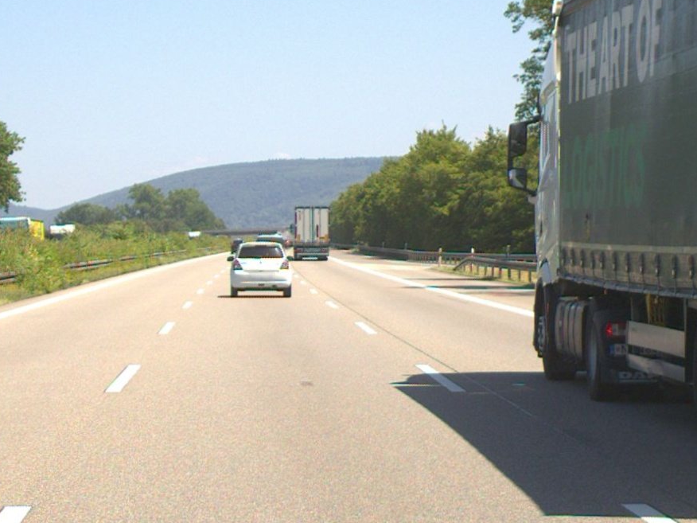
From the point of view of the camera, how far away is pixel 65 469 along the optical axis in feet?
59.5

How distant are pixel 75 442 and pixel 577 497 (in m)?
5.46

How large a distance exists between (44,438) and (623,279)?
6.58 m

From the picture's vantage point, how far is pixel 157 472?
18.1 m

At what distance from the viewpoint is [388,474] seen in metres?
17.9

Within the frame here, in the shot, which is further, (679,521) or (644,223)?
(644,223)

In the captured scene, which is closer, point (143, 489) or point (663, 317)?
point (143, 489)

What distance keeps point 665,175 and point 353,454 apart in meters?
4.40

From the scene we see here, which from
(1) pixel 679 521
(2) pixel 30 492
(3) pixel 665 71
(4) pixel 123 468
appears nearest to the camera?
(1) pixel 679 521

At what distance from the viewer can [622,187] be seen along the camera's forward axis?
25.3m

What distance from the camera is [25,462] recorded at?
61.6 feet

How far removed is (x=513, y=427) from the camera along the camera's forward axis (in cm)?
2246

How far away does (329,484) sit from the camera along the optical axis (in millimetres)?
17155

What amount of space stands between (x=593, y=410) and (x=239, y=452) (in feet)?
19.1

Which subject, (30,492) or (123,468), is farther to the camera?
(123,468)

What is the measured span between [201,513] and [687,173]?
7411 millimetres

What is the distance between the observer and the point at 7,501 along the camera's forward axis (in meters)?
16.0

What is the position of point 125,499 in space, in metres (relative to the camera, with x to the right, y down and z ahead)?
(-1.32, 1.40, 16.12)

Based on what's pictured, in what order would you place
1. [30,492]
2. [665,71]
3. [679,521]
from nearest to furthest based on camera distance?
[679,521]
[30,492]
[665,71]

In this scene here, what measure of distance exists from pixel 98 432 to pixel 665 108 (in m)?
5.48

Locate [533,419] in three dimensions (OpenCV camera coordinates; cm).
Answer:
(158, 134, 2325)

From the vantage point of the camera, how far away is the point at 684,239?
2188 centimetres

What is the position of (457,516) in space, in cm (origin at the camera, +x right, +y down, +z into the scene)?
(60, 140, 1508)
